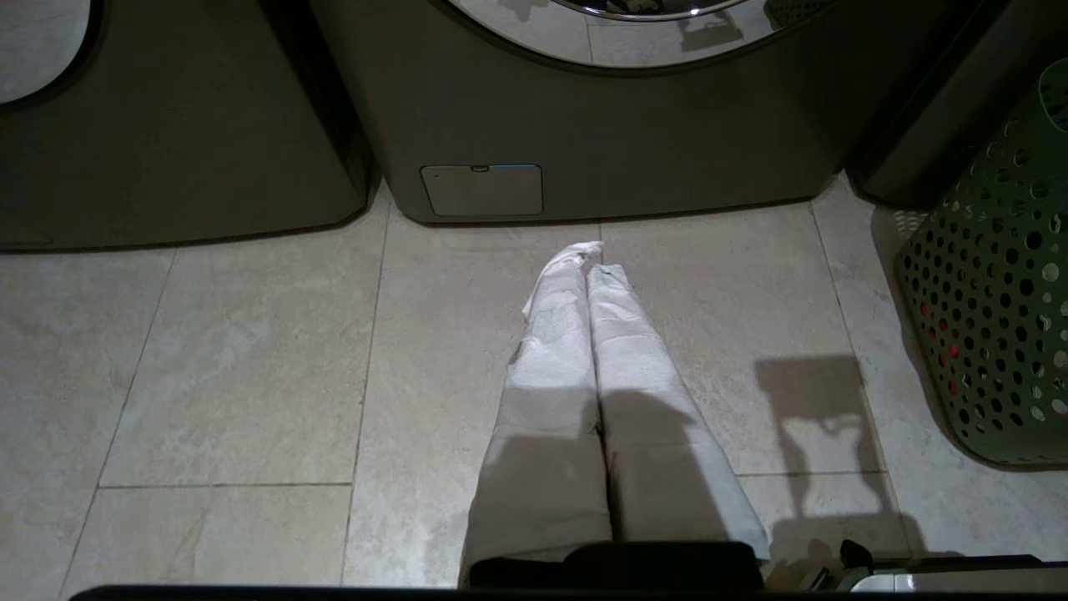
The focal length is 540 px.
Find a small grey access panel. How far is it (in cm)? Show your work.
Location: (481, 189)
Endpoints: (427, 193), (543, 191)
Size in the image = √((543 − 427)² + (193 − 191)²) = 116 px
True size ≈ 16.1 cm
Distance from the camera = focal length × true size / size in the image = 540 × 16.1 / 116 = 74.9 cm
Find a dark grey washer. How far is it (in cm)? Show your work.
Location: (602, 124)
Endpoints: (359, 112), (891, 112)
Size in the image = 891 − 359 = 532 px
True size ≈ 68.7 cm
Distance from the camera = focal length × true size / size in the image = 540 × 68.7 / 532 = 69.7 cm
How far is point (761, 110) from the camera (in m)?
0.650
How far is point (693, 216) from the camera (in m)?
0.850
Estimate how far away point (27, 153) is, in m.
0.658
